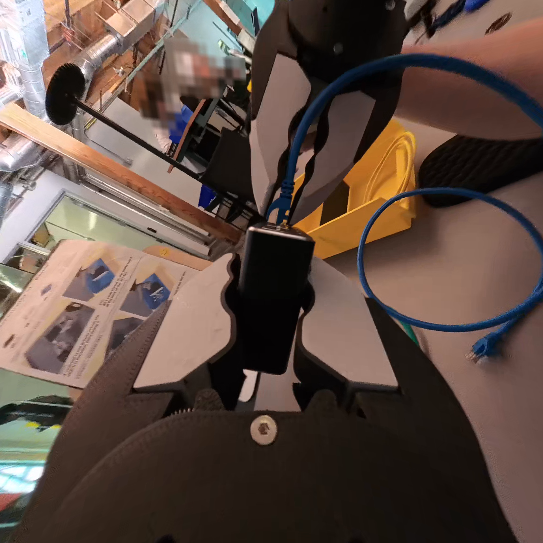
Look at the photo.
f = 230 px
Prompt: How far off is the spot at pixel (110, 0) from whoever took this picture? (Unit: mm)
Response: 3792 millimeters

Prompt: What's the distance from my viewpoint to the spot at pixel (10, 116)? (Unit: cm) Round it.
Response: 222 centimeters

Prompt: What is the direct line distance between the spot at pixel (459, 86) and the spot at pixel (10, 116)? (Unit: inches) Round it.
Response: 143 inches

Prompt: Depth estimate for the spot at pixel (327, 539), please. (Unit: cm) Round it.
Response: 4 centimeters

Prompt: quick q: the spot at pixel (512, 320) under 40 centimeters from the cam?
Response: Yep

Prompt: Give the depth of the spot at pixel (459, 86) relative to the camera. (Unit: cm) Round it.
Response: 20 centimeters

